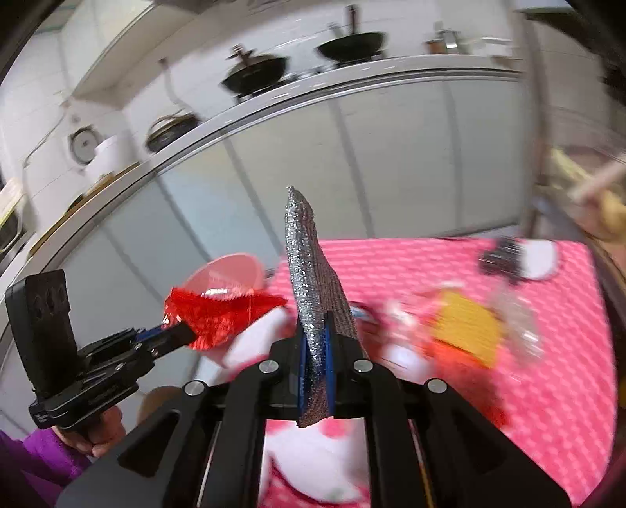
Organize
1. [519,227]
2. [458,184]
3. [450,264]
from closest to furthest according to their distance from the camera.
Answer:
[450,264] → [458,184] → [519,227]

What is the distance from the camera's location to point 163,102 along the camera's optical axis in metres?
1.061

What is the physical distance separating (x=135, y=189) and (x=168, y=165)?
0.570ft

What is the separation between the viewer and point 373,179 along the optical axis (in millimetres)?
820

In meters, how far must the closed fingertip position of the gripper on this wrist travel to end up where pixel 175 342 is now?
0.114

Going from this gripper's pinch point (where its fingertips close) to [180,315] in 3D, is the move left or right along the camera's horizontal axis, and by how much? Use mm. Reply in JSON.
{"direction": "left", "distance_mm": 106}

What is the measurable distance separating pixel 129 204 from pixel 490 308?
3.379 feet

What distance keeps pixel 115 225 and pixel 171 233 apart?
0.291 m

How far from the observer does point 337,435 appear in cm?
18.5

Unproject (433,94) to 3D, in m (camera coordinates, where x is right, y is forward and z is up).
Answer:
(0.395, 0.588, 0.537)

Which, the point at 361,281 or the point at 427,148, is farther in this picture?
the point at 427,148

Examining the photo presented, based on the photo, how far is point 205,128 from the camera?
2.335 ft

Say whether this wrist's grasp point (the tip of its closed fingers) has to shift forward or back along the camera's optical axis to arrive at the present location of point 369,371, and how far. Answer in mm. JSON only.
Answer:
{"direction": "back", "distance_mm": 52}

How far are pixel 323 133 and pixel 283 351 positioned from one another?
0.779 meters

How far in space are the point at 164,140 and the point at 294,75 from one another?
57.5cm

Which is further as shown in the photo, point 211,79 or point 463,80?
point 211,79

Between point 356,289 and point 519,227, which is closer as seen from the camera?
point 356,289

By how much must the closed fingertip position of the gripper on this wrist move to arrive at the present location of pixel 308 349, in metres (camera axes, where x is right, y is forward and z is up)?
(-0.003, -0.030, -0.004)

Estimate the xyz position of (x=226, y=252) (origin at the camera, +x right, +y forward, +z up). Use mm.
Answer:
(-410, 1089, 23)

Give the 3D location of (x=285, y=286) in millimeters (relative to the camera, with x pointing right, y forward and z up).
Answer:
(-43, 367, -45)

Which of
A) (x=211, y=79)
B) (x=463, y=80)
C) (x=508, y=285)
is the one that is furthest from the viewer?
(x=211, y=79)

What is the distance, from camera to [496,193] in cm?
77.6

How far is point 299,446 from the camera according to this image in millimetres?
184

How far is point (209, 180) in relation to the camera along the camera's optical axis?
2.807 feet

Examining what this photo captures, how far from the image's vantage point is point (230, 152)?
78.4cm

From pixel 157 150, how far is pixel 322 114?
0.690 meters

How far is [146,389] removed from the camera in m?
0.593
